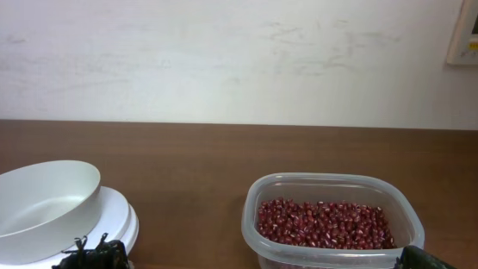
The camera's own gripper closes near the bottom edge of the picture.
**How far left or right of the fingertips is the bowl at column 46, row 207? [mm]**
248 millimetres left

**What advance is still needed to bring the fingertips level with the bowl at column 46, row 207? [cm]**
18.6 centimetres

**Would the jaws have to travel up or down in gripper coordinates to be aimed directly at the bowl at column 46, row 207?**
down

